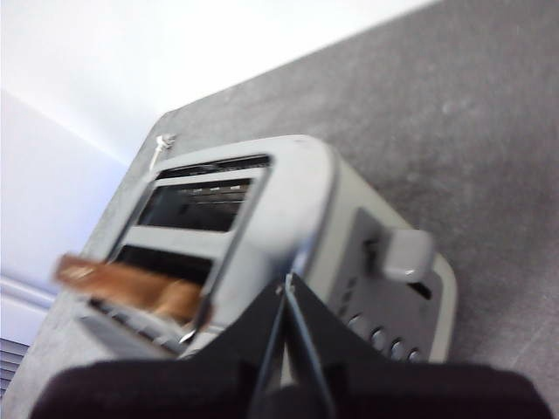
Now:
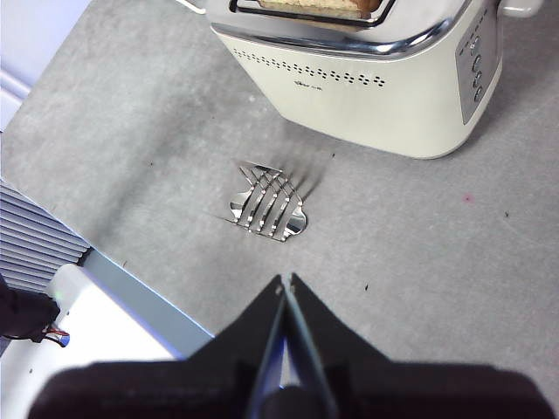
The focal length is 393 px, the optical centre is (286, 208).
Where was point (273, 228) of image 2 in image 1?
out of view
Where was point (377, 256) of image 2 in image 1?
out of view
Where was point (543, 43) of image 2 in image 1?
[512, 233]
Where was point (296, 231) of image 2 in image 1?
out of view
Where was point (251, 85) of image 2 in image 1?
hidden
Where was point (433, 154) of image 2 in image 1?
out of view
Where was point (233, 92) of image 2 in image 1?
hidden
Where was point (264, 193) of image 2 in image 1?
out of view
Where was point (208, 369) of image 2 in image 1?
on the gripper
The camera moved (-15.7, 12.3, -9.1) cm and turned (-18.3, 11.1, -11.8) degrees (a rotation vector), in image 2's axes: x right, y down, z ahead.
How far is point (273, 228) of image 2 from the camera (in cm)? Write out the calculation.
Same point in image 1: out of view, so can't triangulate
Depth by eye ≈ 47.4 cm
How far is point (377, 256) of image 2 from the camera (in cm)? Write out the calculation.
Same point in image 1: out of view, so can't triangulate
Depth by eye ≈ 40.8 cm
